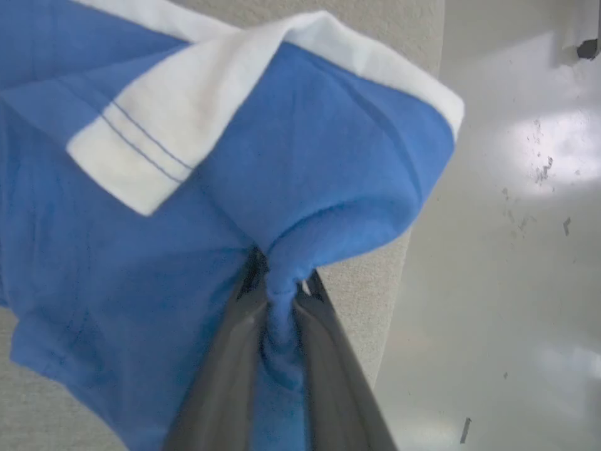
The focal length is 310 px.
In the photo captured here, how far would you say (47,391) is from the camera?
5.24 inches

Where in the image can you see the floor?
(542, 262)

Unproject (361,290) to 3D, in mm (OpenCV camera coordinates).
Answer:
(45, 48, 235)

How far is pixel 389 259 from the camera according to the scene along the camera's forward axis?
0.822 ft

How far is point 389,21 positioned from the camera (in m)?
0.229

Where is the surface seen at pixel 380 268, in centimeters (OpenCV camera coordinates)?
(6.1, 3.3, 24.7)

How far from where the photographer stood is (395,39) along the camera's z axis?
23.3 cm

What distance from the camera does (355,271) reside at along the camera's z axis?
0.230 m

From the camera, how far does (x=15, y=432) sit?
128mm

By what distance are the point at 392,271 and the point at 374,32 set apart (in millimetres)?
177

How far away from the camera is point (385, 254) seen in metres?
0.245

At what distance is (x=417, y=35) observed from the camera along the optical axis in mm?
250
